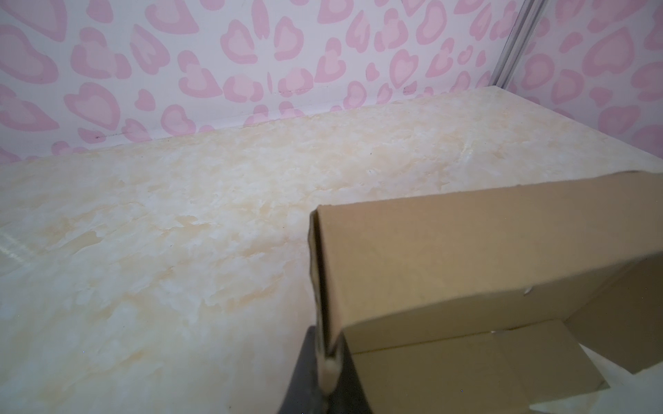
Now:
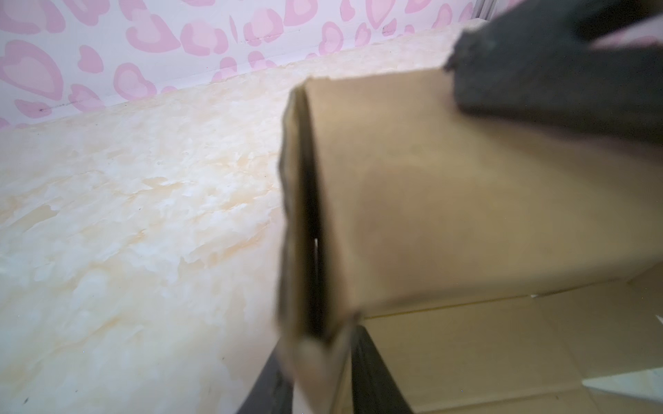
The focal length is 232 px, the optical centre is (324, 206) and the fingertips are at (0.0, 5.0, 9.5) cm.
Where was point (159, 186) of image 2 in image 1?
[189, 225]
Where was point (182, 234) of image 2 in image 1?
[205, 276]
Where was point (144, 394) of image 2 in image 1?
out of view
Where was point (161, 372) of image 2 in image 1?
[176, 410]
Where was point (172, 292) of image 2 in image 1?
[192, 333]
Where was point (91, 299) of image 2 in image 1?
[122, 330]
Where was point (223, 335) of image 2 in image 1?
[231, 385]
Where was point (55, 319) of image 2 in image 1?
[89, 344]
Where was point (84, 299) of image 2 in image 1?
[115, 328]
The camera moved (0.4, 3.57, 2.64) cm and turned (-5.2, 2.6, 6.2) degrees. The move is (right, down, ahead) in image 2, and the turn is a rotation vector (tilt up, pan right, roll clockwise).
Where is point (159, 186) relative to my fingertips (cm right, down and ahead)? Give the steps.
In image 1: (189, 225)
Lens distortion: small, but non-square pixels can throw off triangulation
Depth by eye ≈ 25.7 cm
Right of the camera ≈ -18.2 cm
Down from the camera ≈ -2.0 cm
Offset = (right, down, depth) - fingertips = (-18.2, -2.0, 25.7) - (0.0, 5.0, 9.5) = (-18.2, -7.0, 16.2) cm
Is that point where the fingertips would close? no
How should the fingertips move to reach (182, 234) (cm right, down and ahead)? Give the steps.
In image 1: (205, 276)
Lens distortion: small, but non-square pixels can throw off triangulation
Depth by eye ≈ 21.7 cm
Right of the camera = (x - centre x) · depth / focal length = (182 - 324) · 21.7 / 232 = -13.3 cm
Down from the camera = (y - centre y) · depth / focal length = (234 - 206) · 21.7 / 232 = 2.6 cm
Offset = (right, down, depth) - fingertips = (-13.3, 2.6, 21.7) - (0.0, 5.0, 9.5) = (-13.3, -2.4, 12.2) cm
Is that point where the fingertips would close? no
